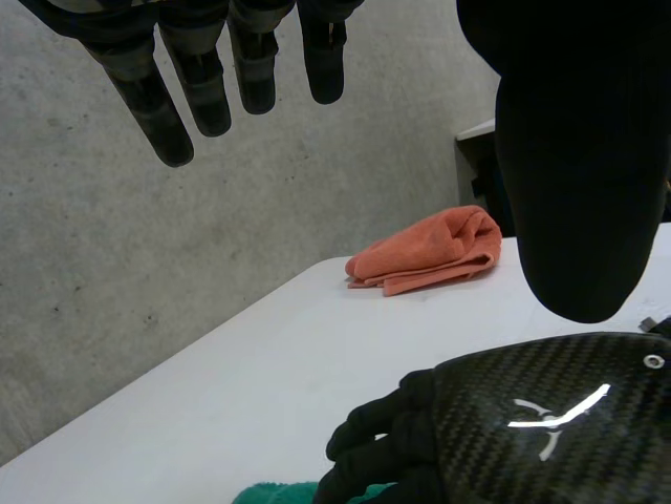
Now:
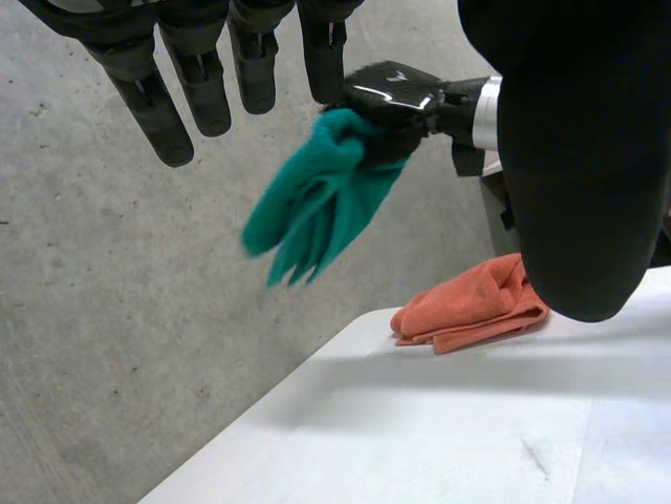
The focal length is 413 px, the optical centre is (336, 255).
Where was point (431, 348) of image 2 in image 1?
[381, 290]
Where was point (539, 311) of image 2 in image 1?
[486, 259]
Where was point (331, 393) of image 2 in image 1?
[279, 327]
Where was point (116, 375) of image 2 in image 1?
[58, 292]
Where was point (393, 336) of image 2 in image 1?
[347, 279]
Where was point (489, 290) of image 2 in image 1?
[441, 237]
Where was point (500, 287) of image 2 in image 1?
[454, 236]
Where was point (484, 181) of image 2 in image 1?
[459, 145]
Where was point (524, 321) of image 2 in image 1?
[472, 268]
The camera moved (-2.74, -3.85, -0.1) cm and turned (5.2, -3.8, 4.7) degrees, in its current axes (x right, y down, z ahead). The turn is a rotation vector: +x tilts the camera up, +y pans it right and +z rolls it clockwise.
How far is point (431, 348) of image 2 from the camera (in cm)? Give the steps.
Match in image 1: (381, 290)
Lens distortion: small
Without the rotation = (381, 290) rotated by (-5.2, 3.8, -4.7) degrees = (414, 324)
Parallax in y = 324 - 348 = -24 px
Pixels from centre = 324 - 255 = 69 px
Depth = (focal length · move down - pixels from centre · move ahead) / parallax = (413 · (-3.85) - 69 · (-0.1)) / (-24) = (-1590.05 - (-6.9)) / (-24) = -1583.15 / (-24) = 66.0 cm
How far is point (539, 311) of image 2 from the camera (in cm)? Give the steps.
Match in image 1: (486, 259)
Lens distortion: small
Without the rotation = (486, 259) rotated by (-5.2, 3.8, -4.7) degrees = (520, 283)
Parallax in y = 283 - 311 = -28 px
Pixels from centre = 283 - 255 = 28 px
Depth = (focal length · move down - pixels from centre · move ahead) / parallax = (413 · (-3.85) - 28 · (-0.1)) / (-28) = (-1590.05 - (-2.8)) / (-28) = -1587.25 / (-28) = 56.7 cm
